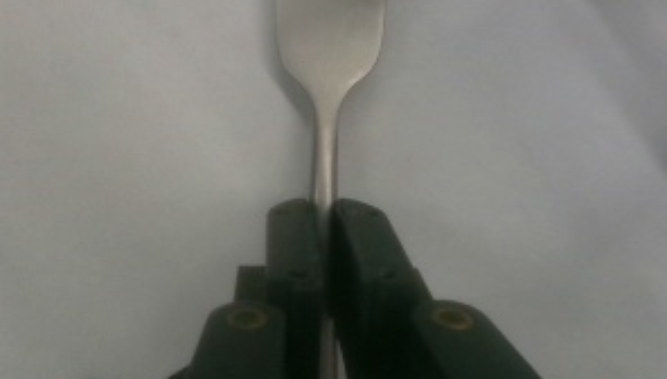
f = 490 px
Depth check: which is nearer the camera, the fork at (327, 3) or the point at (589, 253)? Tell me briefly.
Going with the fork at (327, 3).

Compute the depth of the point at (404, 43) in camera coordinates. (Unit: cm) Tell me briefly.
Looks like 12.0 centimetres.

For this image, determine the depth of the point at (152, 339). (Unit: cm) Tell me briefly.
I'd say 11.2 centimetres.

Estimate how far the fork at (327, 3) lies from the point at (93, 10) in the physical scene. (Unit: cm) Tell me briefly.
The distance is about 5.9 centimetres.

